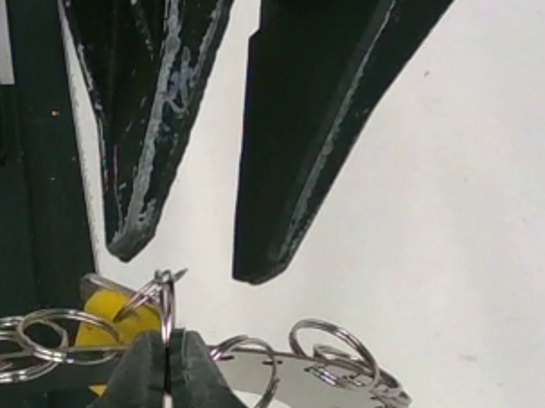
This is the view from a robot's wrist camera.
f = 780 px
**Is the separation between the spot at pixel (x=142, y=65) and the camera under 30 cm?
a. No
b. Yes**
b

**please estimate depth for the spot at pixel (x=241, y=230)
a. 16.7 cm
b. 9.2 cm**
a

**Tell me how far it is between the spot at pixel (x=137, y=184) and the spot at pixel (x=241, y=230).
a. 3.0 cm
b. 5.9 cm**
a

